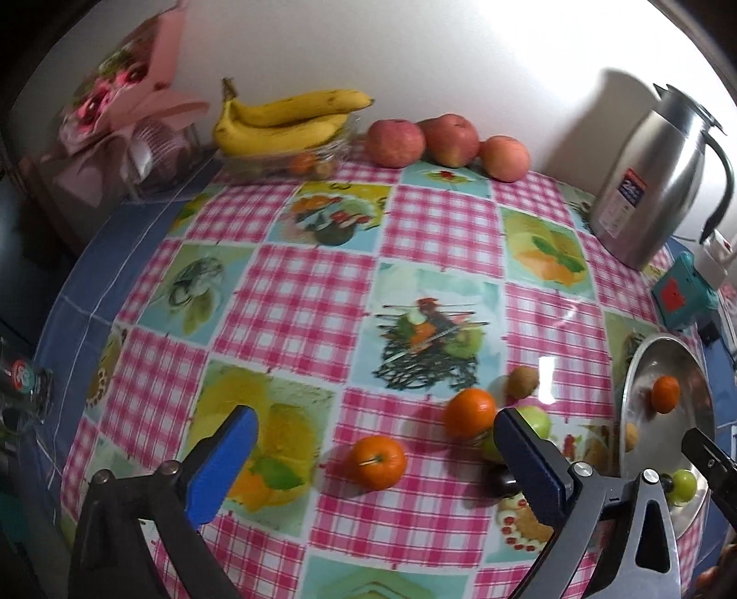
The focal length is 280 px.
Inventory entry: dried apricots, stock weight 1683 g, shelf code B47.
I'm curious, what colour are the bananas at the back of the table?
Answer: The bananas are yellow.
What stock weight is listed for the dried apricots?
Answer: The listed stock weight is 1683 g.
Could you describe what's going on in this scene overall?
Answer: A table with a patterned cloth is set out with various fruits, some loose and some in a clear container or a metal dish. A metal jug with a dark handle stands on the right, and a wrapped bouquet is at the back left. Dark gripper fingers reach in from the bottom of the view.
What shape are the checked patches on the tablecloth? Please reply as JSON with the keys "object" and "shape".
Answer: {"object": "checked patches on the tablecloth", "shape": "square"}
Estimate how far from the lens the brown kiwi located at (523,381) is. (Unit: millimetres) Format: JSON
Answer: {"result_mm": 182}
